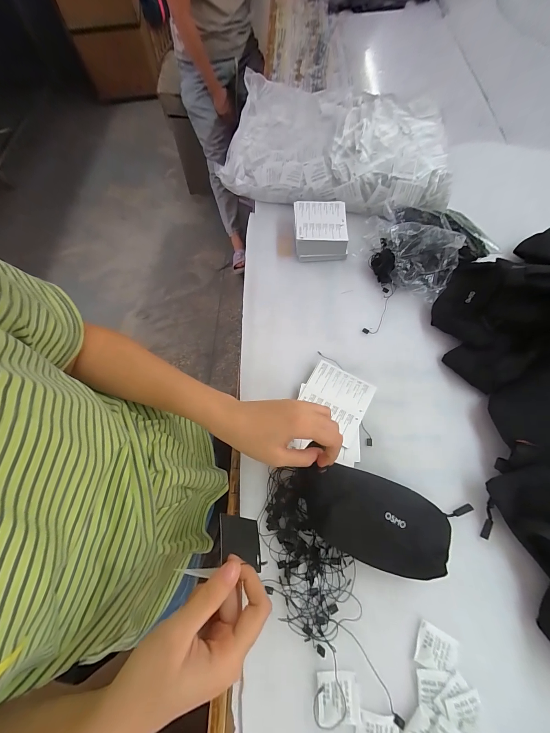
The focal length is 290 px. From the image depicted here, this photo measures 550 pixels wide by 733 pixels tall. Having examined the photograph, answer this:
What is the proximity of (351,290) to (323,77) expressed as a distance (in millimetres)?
859

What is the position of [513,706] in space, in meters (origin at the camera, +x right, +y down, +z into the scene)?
(0.243, 0.346, 0.297)

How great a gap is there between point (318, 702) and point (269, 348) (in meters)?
0.416

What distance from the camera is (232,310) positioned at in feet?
4.661

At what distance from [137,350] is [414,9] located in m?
1.478

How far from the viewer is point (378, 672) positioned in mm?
309

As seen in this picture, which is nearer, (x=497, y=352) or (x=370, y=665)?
(x=370, y=665)

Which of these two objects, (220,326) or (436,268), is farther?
(220,326)

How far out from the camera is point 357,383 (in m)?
0.426

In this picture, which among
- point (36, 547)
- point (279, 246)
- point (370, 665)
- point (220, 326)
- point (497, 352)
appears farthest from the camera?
point (220, 326)

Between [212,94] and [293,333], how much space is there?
1.329m

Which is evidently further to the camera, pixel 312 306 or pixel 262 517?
pixel 312 306

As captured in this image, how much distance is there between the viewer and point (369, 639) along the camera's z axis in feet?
1.051

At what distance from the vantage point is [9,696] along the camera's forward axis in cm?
24.5

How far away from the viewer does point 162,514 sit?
12.29 inches

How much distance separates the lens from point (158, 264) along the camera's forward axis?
1.647 metres

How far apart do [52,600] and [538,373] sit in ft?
1.932

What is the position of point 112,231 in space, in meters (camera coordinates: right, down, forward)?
(-1.009, -0.839, 1.811)

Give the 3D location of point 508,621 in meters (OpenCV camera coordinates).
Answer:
(0.261, 0.286, 0.328)

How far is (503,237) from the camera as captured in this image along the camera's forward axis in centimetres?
91.8

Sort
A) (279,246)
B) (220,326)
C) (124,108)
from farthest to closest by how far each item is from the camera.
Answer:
(124,108), (220,326), (279,246)

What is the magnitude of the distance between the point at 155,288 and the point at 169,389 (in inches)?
56.00

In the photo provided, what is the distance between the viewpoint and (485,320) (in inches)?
17.97
